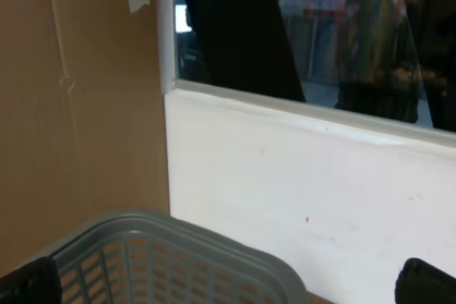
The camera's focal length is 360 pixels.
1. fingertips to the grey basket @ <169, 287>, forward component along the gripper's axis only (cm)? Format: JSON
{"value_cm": 29.9}
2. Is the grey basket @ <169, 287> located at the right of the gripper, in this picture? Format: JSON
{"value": false}
